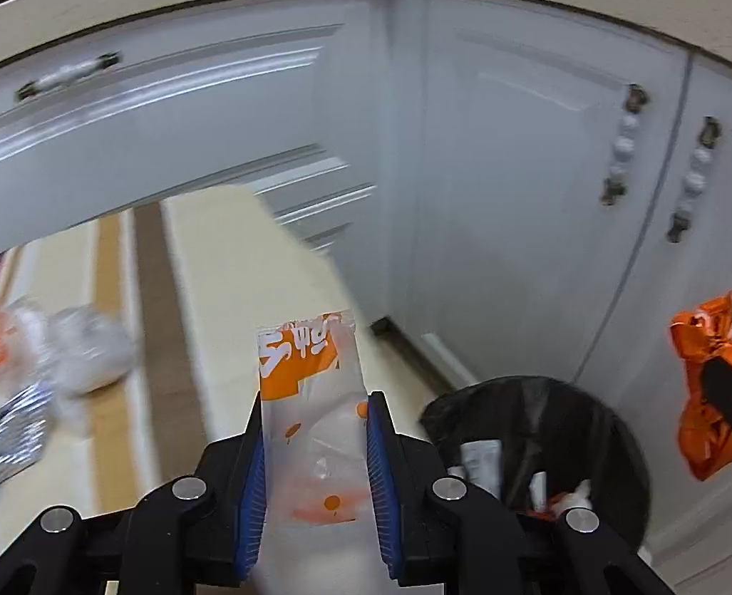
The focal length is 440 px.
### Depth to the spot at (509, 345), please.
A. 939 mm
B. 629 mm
B. 629 mm

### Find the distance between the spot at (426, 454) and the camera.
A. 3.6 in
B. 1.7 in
A. 3.6 in

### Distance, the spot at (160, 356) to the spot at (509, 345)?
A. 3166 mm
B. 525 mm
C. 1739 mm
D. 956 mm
B. 525 mm

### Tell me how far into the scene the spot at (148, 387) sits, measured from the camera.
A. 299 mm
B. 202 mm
B. 202 mm

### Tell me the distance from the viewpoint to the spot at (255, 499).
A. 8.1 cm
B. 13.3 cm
A. 8.1 cm

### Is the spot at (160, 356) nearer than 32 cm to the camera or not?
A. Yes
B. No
A. Yes

